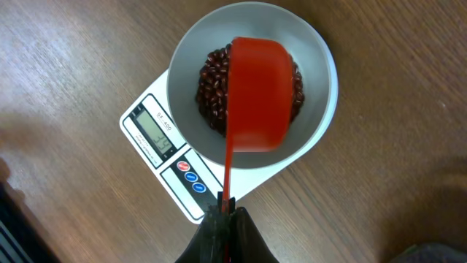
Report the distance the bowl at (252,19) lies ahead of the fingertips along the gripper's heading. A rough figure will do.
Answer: 13 centimeters
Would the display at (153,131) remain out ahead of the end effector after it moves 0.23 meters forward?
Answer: no
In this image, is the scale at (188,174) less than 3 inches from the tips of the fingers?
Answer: no
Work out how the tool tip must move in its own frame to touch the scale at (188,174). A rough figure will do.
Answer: 5 centimeters to the left, 8 centimeters down, 14 centimeters forward
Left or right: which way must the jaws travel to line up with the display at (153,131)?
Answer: left
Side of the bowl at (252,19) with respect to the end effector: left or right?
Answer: right
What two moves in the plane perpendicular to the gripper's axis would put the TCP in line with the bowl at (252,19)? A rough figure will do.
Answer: 1 centimeter to the right, 7 centimeters up
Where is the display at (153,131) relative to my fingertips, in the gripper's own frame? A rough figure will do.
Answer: 9 centimeters to the left, 4 centimeters down, 17 centimeters forward
